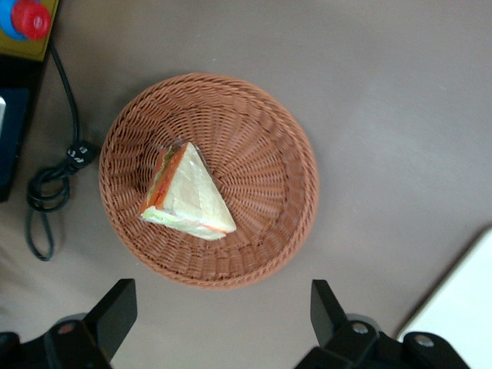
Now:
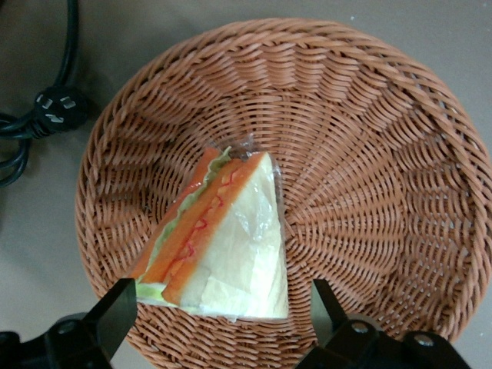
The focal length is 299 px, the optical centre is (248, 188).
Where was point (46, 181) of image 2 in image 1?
[83, 198]
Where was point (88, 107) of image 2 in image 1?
[94, 149]
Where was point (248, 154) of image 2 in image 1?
[181, 145]
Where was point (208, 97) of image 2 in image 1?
[154, 124]
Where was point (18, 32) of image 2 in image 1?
[47, 120]
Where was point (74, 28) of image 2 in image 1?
[75, 109]
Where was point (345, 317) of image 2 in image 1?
on the gripper
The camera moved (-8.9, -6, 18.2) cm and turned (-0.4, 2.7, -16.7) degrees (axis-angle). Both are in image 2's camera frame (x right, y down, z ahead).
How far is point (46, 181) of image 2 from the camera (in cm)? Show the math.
Match in image 1: (83, 198)
Lens distortion: small
With the camera's turn undone = (83, 198) rotated by (0.4, -2.7, 16.7) degrees = (69, 145)
Parallax in y = 145 - 181 = -36 px
Pixels from centre = 145 - 188 = -43 px
Depth = (focal length * move down - pixels from centre * move ahead) / parallax = (299 * (-6) - (-43) * 18.2) / (-36) = (-1794 - (-782.6)) / (-36) = -1011.4 / (-36) = 28.1 cm
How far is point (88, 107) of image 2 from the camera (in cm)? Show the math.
Match in image 1: (94, 149)
Lens distortion: small
With the camera's turn undone = (94, 149) rotated by (0.4, -2.7, 16.7) degrees = (94, 100)
Parallax in y = 100 - 107 = -7 px, too small to triangulate
Depth by eye ≈ 24.9 cm
